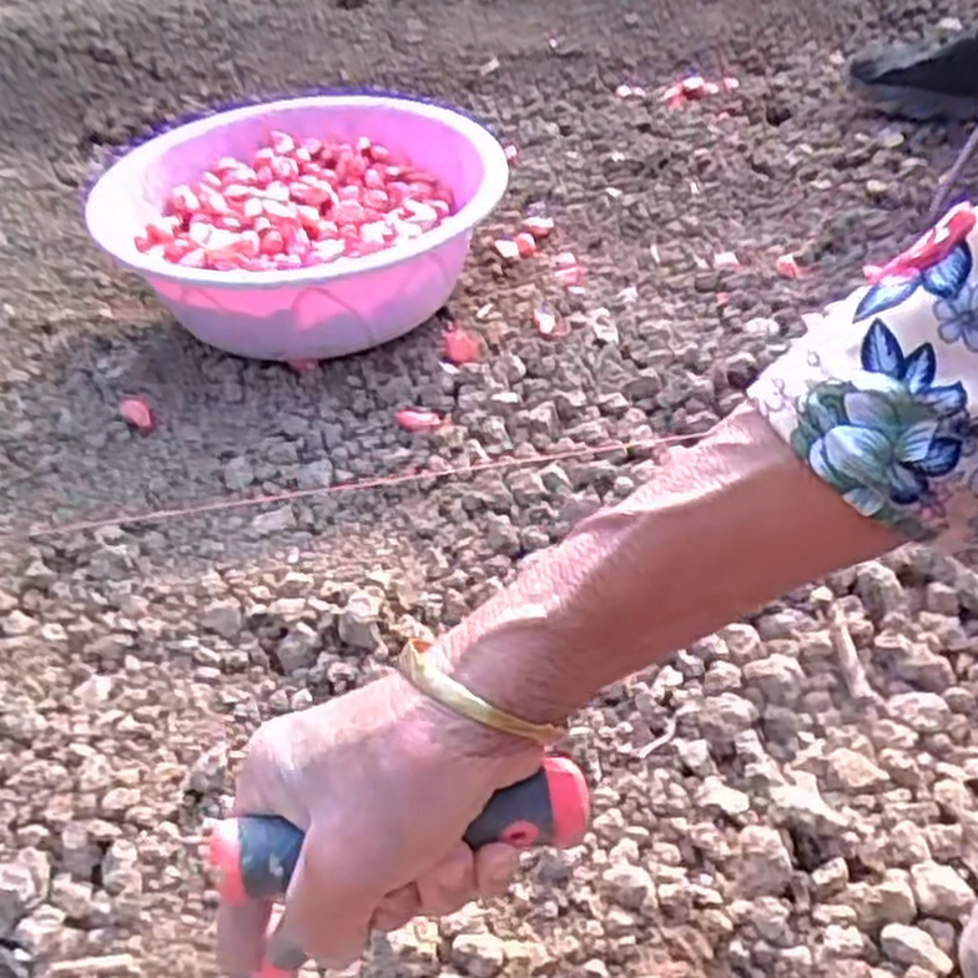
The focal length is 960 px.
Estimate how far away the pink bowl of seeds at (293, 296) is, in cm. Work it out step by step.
Endpoints: (86, 229), (509, 175)
True size ~ 41.9 cm
Apparent size = sqrt((509 - 86)**2 + (229 - 175)**2) = 426 px
Distance from the camera = focal length * true size / apparent size = 960 * 41.9 / 426 = 94.4 cm
